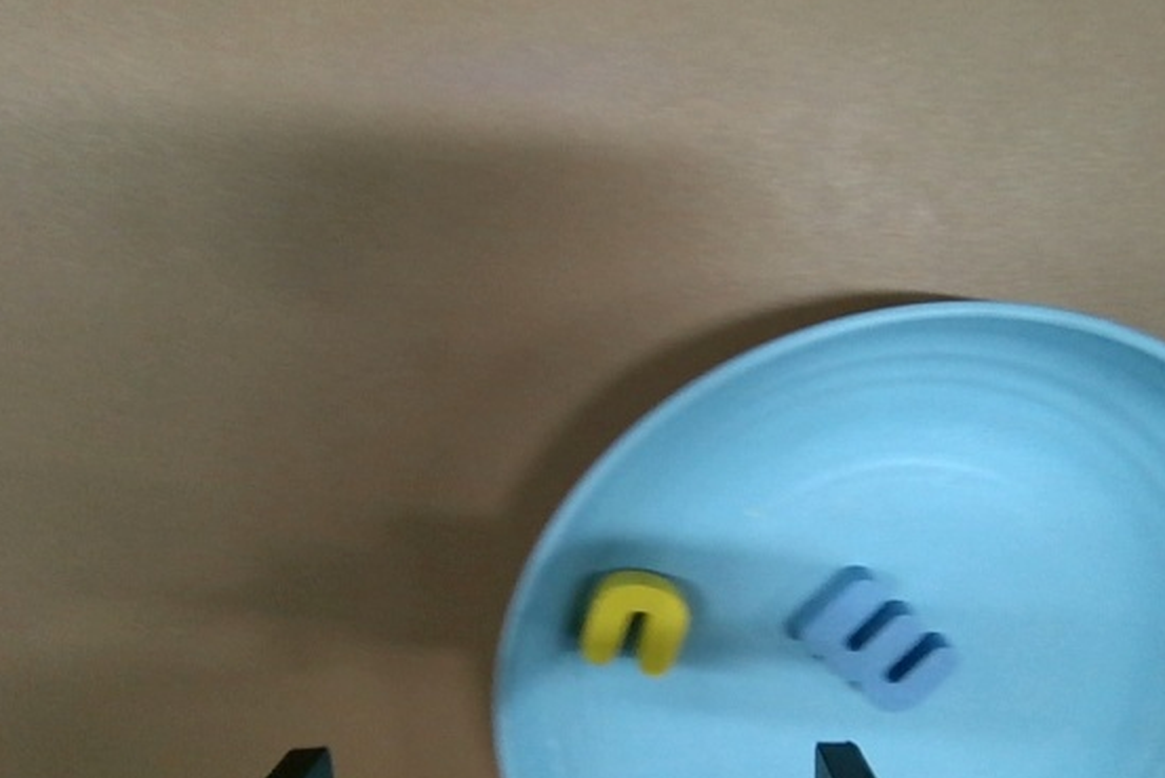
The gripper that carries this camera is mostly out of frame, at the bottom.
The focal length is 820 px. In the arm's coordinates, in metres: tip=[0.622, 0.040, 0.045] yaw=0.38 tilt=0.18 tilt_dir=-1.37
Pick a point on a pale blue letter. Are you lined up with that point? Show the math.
Pale blue letter: pixel (875, 642)
Where the gripper would land: (589, 660)
Gap right in the image ≈ 0.069 m
Gap up in the image ≈ 0.004 m
Image right, in the arm's axes = (cos(yaw), sin(yaw)) = (cos(0.38), sin(0.38)) = (0.929, 0.371)
Image up, in the arm's axes = (-sin(yaw), cos(yaw)) = (-0.371, 0.929)
Move = gap right × image right + gap up × image up = 0.069 × (0.929, 0.371) + 0.004 × (-0.371, 0.929) = (0.063, 0.029) m
New position = tip + move = (0.622, 0.040) + (0.063, 0.029) = (0.685, 0.069) m
Length of the move = √(0.063² + 0.029²) = 0.069 m
Lined up (within 0.02 m)? 0.069 ≥ 0.02, so no
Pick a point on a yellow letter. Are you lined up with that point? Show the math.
Yellow letter: pixel (635, 589)
Where the gripper would land: (589, 660)
Gap right in the image ≈ 0.011 m
Gap up in the image ≈ 0.018 m
Image right, in the arm's axes = (cos(yaw), sin(yaw)) = (cos(0.38), sin(0.38)) = (0.929, 0.371)
Image up, in the arm's axes = (-sin(yaw), cos(yaw)) = (-0.371, 0.929)
Move = gap right × image right + gap up × image up = 0.011 × (0.929, 0.371) + 0.018 × (-0.371, 0.929) = (0.004, 0.021) m
New position = tip + move = (0.622, 0.040) + (0.004, 0.021) = (0.626, 0.061) m
Length of the move = √(0.004² + 0.021²) = 0.021 m
Lined up (within 0.02 m)? 0.021 ≥ 0.02, so no
